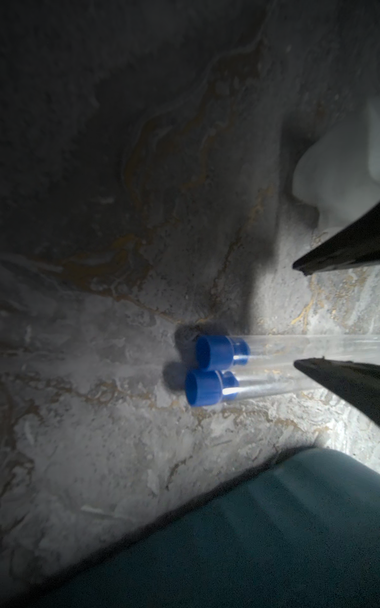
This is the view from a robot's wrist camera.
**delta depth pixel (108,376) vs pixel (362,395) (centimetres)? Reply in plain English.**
Along the optical axis, pixel (108,376) is offset behind pixel (362,395) by 2.7cm.

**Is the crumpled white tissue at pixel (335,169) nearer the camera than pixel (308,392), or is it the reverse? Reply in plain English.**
Depth-wise, of the crumpled white tissue at pixel (335,169) and pixel (308,392), the nearer is the crumpled white tissue at pixel (335,169).

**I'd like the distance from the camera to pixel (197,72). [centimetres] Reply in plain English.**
Along the camera's viewing axis, pixel (197,72) is 8.2cm out.

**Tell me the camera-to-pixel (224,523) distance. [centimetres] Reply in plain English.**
Pixel (224,523) sits 9.7cm from the camera.

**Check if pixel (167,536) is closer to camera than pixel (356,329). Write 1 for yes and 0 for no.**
1

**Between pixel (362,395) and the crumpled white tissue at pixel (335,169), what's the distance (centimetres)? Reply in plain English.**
Pixel (362,395) and the crumpled white tissue at pixel (335,169) are 9.0cm apart.

